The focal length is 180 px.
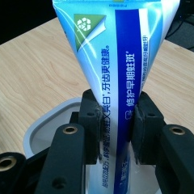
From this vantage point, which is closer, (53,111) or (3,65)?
(53,111)

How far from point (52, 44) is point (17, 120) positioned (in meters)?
0.207

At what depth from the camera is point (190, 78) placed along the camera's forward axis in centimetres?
32.9

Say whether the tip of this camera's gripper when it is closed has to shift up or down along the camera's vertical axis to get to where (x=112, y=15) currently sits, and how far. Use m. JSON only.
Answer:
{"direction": "up", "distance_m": 0.038}

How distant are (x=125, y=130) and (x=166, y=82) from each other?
270mm

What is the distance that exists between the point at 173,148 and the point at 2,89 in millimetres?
356

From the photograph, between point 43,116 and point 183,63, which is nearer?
point 43,116

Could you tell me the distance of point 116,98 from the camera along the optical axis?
0.079 metres

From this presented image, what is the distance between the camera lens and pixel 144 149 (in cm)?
7.7

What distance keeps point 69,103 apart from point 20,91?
199mm

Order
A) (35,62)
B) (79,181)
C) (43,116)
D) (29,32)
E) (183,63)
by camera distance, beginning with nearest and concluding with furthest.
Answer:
(79,181), (43,116), (183,63), (35,62), (29,32)

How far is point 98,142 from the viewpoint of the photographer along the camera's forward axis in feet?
0.260

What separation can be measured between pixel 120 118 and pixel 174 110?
0.239 metres

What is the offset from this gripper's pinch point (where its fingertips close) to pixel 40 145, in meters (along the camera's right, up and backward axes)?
(-0.061, -0.038, -0.046)

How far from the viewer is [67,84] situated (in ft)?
1.112

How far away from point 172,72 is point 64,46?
0.245 meters

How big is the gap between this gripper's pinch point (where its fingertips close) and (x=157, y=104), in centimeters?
20.9

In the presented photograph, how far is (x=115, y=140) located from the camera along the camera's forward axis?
87 mm

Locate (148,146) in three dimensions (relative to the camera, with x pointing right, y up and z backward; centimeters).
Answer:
(2.3, -2.2, -7.7)

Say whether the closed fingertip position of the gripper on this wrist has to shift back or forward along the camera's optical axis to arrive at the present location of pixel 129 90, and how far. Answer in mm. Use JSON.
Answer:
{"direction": "back", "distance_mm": 34}

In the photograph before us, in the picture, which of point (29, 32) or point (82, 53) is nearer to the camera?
point (82, 53)

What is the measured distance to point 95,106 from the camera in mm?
82

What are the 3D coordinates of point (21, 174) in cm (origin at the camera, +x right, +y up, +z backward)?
(-2.4, -2.4, -5.6)

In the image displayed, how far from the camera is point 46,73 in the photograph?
1.186ft

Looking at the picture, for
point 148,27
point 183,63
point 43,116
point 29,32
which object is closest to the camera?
point 148,27

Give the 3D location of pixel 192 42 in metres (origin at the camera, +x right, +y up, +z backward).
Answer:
(0.772, 0.440, -1.399)

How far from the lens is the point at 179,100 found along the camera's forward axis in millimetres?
301
